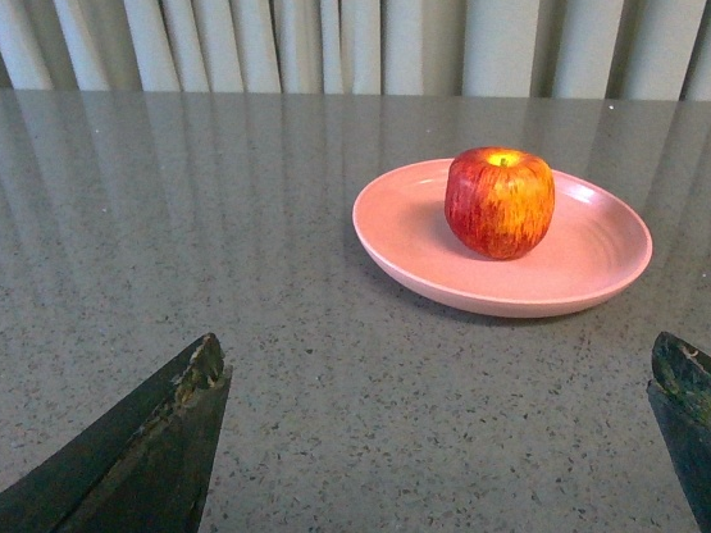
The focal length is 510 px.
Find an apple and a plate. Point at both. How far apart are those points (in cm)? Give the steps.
Apple: pixel (498, 206), depth ≈ 29.3 cm
Plate: pixel (595, 250), depth ≈ 34.0 cm
Offset in the image plane ≈ 8.0 cm
Depth offset = 34.0 − 29.3 = 4.7 cm
Straight-line distance = √(offset in the image plane² + depth offset²) = √(8.0² + 4.7²) = 9.3 cm
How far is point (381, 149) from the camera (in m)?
0.538
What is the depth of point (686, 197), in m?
0.443
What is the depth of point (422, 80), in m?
0.727
